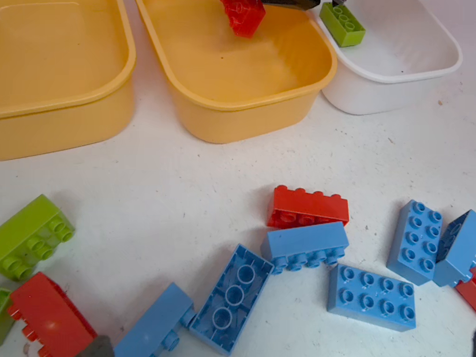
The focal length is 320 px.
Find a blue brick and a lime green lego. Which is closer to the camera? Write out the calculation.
Blue brick: pixel (375, 299), depth ≈ 23.5 cm
Lime green lego: pixel (25, 241), depth ≈ 20.6 cm
Compare the depths: 20.6 < 23.5
Closer: lime green lego
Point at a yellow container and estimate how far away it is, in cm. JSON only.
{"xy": [3, 61], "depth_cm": 30.8}
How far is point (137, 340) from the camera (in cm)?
18.8
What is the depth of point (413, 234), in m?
0.271
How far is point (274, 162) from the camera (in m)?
0.310
